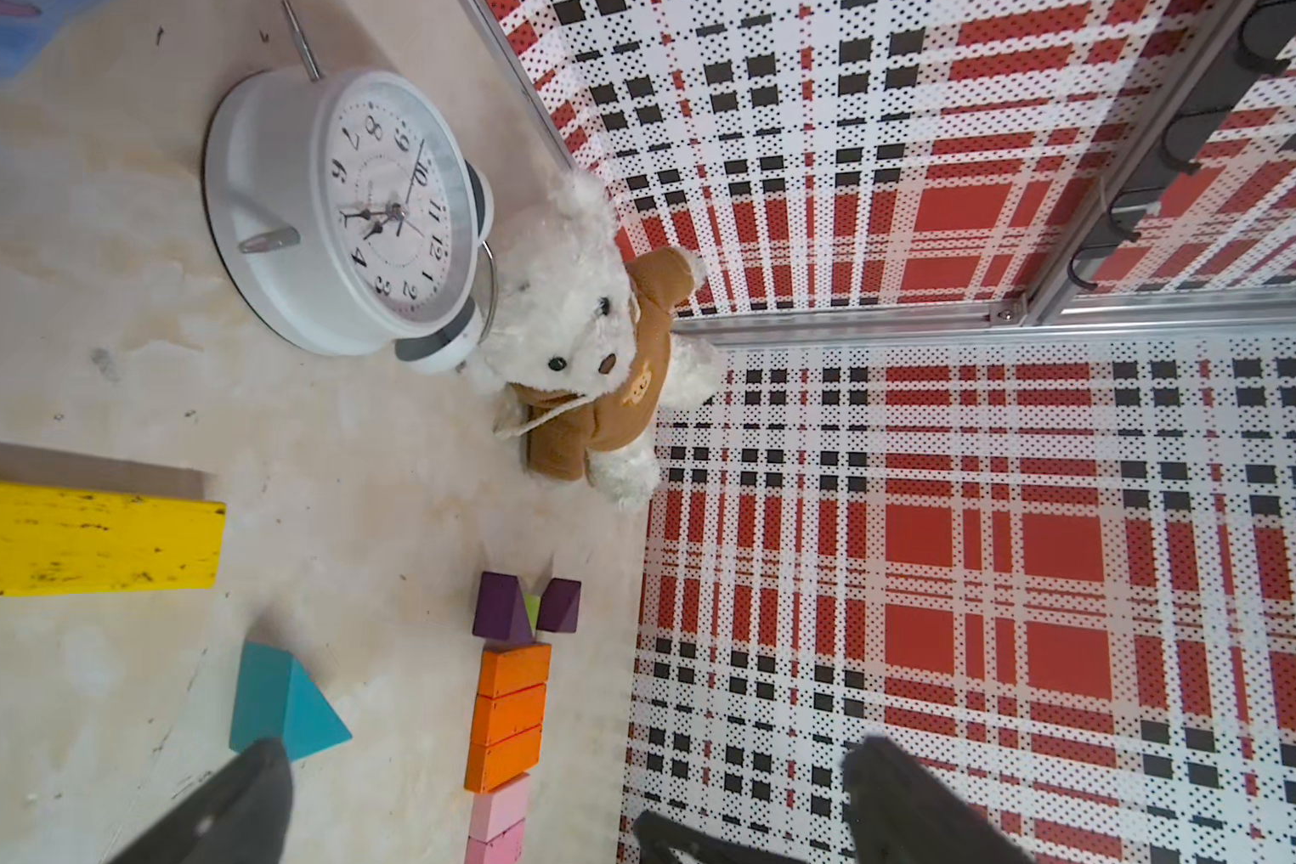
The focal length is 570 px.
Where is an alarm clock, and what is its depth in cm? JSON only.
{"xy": [346, 205], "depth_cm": 22.8}
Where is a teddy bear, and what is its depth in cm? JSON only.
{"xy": [589, 357], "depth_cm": 36.1}
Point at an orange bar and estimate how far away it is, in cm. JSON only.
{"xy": [504, 714], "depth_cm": 41.2}
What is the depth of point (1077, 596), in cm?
63.1
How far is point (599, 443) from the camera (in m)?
0.484
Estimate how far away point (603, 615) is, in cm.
63.5
